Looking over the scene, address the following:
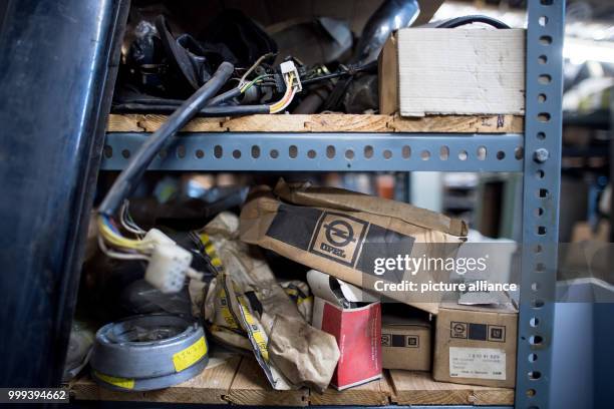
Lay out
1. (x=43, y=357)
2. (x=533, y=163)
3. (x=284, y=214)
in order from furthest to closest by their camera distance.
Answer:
(x=284, y=214)
(x=533, y=163)
(x=43, y=357)

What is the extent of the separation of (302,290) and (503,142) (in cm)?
37

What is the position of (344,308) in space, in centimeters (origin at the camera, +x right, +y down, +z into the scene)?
(5, 15, 47)

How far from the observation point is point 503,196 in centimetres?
231

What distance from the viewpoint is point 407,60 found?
44 cm

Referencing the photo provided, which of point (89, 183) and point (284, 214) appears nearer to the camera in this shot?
point (89, 183)

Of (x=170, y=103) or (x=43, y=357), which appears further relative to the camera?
(x=170, y=103)

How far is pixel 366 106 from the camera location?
22.7 inches

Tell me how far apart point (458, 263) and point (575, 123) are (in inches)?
82.8

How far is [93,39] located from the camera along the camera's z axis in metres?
0.41

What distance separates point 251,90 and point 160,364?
404 millimetres

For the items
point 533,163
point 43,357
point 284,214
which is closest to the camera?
point 43,357

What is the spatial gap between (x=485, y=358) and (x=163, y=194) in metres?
1.25

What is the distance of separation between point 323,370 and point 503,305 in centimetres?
29

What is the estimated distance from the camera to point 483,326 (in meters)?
0.49

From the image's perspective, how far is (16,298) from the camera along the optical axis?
374mm

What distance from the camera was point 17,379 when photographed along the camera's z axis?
0.37 meters

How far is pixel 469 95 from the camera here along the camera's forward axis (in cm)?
45

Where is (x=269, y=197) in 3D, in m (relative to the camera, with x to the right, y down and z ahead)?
(-0.07, -0.01, 0.59)

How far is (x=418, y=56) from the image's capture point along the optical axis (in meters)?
0.44

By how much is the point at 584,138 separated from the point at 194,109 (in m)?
2.52

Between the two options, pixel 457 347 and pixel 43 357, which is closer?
pixel 43 357

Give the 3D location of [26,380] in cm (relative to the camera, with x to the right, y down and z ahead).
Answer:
(-31, 20, 37)
